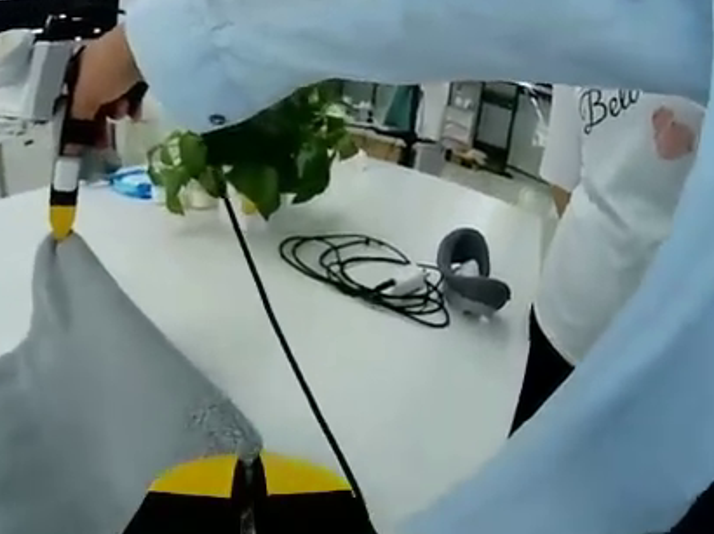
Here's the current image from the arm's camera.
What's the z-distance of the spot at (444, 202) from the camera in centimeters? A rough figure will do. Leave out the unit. 120
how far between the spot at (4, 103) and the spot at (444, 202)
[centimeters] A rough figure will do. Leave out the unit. 118
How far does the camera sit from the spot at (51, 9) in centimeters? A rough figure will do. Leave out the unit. 296
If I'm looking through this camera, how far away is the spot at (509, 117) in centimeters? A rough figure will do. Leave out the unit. 502
